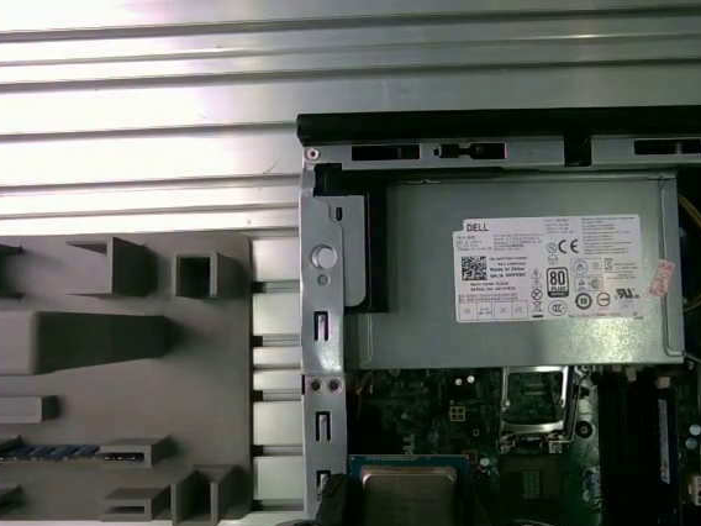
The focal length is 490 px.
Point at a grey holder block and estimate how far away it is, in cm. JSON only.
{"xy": [29, 342], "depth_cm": 21.4}
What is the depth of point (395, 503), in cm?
14.7
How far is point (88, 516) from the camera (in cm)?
34.9
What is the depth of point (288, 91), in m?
0.368
